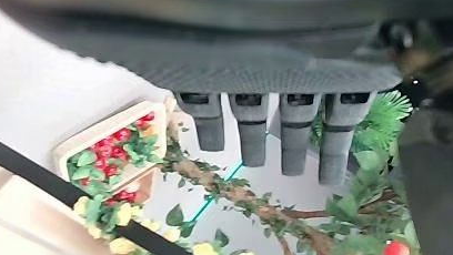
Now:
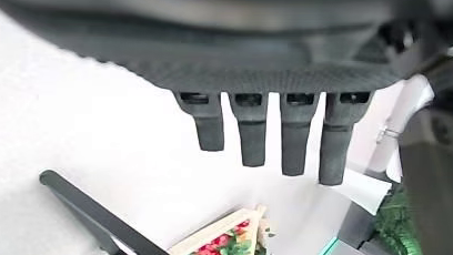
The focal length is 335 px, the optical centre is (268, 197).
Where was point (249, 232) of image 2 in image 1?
[155, 126]
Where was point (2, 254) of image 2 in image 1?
out of view
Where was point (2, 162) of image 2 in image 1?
out of view
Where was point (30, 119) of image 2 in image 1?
out of view
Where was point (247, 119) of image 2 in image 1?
on the gripper
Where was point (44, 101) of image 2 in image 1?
out of view
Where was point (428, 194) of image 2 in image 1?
on the gripper
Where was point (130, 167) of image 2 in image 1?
out of view
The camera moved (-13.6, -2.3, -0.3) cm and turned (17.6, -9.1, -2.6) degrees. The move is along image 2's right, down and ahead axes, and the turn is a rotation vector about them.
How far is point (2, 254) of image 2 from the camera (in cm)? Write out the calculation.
Same point in image 1: out of view, so can't triangulate
Depth by eye: about 60.7 cm
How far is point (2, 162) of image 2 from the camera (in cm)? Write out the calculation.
Same point in image 1: out of view, so can't triangulate
Depth by eye: about 53.0 cm
